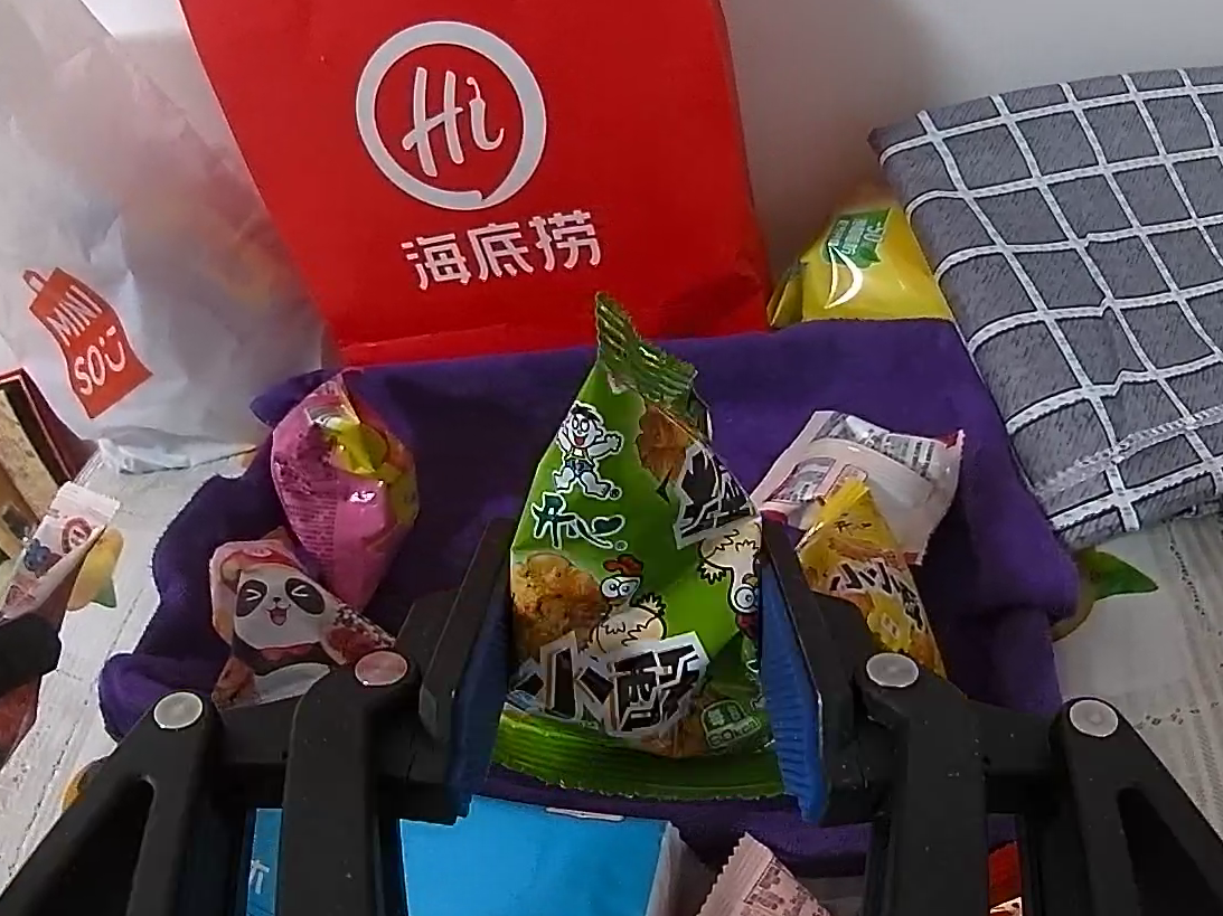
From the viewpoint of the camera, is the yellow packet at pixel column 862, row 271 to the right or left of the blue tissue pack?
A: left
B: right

B

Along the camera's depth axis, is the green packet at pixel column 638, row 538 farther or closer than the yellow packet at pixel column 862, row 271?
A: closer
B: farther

A

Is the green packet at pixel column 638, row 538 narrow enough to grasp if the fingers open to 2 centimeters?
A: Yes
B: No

B

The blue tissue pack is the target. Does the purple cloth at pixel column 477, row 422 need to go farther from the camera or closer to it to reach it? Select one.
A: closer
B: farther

A

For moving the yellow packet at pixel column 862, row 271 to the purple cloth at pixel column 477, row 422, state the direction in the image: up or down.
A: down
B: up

A

